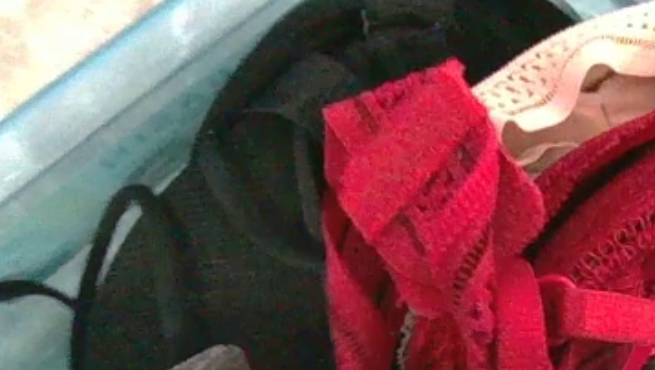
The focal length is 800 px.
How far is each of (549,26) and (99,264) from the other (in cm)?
13.4

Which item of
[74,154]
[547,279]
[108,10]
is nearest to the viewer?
[547,279]

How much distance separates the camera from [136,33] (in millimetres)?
187

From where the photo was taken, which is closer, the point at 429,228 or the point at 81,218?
the point at 429,228

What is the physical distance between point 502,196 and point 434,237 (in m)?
0.014

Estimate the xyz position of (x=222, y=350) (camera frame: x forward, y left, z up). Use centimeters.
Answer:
(14.3, 1.8, -2.9)

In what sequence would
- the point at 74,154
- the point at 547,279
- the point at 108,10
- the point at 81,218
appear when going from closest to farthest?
1. the point at 547,279
2. the point at 74,154
3. the point at 81,218
4. the point at 108,10

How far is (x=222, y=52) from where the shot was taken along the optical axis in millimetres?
195

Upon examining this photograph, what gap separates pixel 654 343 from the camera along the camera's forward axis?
0.136 m

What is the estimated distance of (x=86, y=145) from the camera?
0.614 feet

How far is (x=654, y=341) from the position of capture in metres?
0.135

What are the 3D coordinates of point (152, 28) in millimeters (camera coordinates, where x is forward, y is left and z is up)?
(188, 37, 34)

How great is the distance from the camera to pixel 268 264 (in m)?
0.205

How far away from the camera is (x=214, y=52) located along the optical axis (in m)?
0.194

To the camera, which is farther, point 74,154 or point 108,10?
point 108,10

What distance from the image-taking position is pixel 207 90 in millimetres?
201

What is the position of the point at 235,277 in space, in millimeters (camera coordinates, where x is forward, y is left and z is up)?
(208, 23, -24)

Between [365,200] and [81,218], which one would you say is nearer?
[365,200]

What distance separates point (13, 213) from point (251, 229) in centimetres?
5.1

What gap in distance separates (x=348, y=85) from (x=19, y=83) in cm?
12.1

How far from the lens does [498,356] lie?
129 millimetres

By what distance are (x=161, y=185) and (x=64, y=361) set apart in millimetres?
80
